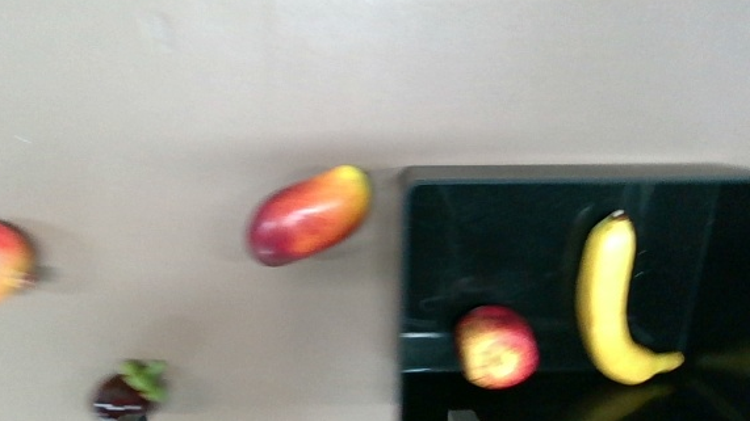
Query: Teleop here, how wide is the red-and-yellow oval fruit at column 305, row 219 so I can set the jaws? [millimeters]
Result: I'd estimate 61 millimeters.
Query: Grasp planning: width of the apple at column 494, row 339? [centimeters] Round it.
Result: roughly 7 centimeters
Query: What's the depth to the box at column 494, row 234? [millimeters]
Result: Approximately 490 millimeters.
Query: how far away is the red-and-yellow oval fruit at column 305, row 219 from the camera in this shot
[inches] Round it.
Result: Its depth is about 17 inches.
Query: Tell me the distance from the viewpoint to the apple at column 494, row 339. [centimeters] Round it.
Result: I'd say 46 centimeters.
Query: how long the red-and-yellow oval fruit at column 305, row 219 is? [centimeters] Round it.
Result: About 11 centimeters, I think.
